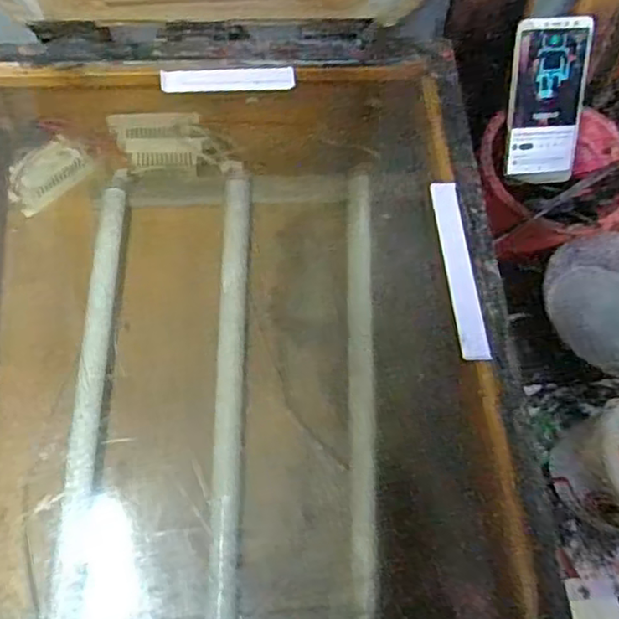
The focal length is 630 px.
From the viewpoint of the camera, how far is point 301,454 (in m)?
0.60

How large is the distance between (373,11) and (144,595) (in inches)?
21.35

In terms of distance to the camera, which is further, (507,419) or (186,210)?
(186,210)

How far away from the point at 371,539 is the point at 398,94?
423 mm

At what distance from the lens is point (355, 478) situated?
22.70 inches

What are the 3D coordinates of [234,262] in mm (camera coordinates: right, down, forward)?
(-80, -46, 624)

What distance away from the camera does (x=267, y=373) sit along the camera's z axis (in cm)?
63.8

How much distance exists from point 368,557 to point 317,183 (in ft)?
1.30

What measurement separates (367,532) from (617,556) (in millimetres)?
261

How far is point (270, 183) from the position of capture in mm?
742

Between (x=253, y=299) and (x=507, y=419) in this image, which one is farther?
(x=253, y=299)

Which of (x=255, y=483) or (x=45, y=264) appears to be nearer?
(x=255, y=483)

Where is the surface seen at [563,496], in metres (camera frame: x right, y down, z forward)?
(0.240, 0.183, 0.659)

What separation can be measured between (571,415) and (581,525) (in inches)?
4.13

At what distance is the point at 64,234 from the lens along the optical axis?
0.66 metres

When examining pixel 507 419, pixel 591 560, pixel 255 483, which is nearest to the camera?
pixel 507 419

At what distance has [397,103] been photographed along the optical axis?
647 mm

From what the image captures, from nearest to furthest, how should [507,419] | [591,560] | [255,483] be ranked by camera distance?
[507,419] < [255,483] < [591,560]

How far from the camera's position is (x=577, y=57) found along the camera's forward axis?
65.0 centimetres

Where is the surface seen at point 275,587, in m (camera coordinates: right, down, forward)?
(-0.034, 0.241, 0.550)

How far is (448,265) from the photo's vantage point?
0.57m

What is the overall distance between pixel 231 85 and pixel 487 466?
0.40 metres

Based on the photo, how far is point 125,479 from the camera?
22.51 inches
